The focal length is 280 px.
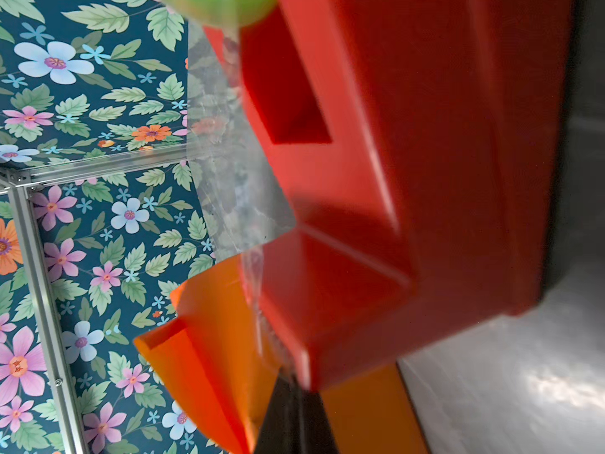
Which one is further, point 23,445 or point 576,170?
point 23,445

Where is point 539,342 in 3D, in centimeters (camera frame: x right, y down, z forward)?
(6.6, 3.0, 8.1)

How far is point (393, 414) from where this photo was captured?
0.136 meters

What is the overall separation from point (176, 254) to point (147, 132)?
0.310 meters

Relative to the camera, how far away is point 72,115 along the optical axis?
508 mm

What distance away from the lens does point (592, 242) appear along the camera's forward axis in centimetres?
6.5

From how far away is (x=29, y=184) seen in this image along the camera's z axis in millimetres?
638

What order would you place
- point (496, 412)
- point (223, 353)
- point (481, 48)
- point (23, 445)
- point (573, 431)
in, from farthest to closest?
1. point (23, 445)
2. point (223, 353)
3. point (496, 412)
4. point (573, 431)
5. point (481, 48)

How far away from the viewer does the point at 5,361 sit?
0.610 metres

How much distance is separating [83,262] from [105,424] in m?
0.365

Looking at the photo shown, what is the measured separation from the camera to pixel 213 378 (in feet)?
0.415

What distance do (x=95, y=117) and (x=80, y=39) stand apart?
7.75 inches

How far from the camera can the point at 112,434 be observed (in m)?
0.670

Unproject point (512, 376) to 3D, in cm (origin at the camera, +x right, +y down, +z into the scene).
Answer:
(6.6, 4.4, 9.1)

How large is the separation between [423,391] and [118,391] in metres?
0.809

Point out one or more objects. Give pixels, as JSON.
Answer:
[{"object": "red tape dispenser", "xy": [394, 193]}, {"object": "clear tape strip", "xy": [238, 183]}]

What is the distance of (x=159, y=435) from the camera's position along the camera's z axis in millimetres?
707

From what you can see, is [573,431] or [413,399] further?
[413,399]
